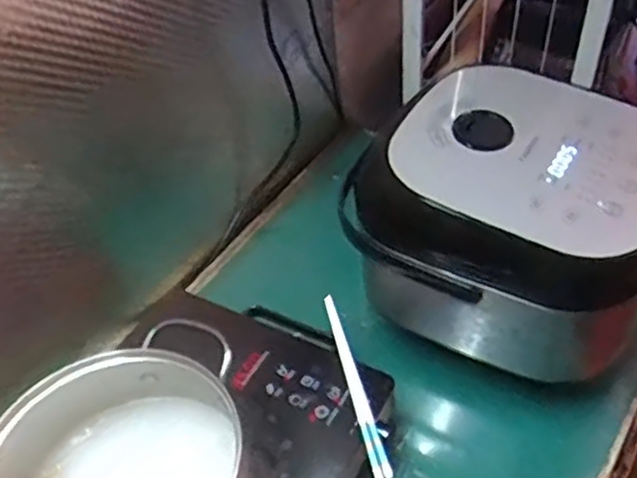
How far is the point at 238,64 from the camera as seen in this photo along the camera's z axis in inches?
36.14

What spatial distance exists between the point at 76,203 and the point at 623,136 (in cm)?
60.3

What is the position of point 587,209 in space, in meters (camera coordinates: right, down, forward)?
(0.257, -0.028, 0.629)

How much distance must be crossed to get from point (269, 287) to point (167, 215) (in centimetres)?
23.7

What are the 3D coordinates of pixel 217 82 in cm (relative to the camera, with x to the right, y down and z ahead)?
(-12.2, -19.3, 90.8)

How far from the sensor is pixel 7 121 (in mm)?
694

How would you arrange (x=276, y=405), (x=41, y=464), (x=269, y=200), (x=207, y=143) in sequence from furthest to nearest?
(x=269, y=200), (x=207, y=143), (x=276, y=405), (x=41, y=464)

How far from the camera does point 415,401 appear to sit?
897 mm

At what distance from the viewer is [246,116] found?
971mm

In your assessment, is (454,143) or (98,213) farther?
(98,213)

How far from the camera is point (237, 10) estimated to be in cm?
86.5

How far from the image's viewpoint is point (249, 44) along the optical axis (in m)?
0.912

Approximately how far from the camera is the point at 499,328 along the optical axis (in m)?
0.686

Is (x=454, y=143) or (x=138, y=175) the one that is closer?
(x=454, y=143)

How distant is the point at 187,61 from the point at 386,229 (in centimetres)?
33.6

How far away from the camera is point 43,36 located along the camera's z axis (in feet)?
2.252

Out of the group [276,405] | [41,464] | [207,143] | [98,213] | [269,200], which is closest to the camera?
[41,464]

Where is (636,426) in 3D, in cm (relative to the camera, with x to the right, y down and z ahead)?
(38.3, 22.4, 75.5)

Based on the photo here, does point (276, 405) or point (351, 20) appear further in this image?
point (351, 20)

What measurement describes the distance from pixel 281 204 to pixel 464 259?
0.497m

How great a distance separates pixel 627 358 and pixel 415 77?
1.972 ft

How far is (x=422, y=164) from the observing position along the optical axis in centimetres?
67.2

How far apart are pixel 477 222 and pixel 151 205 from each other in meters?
0.448
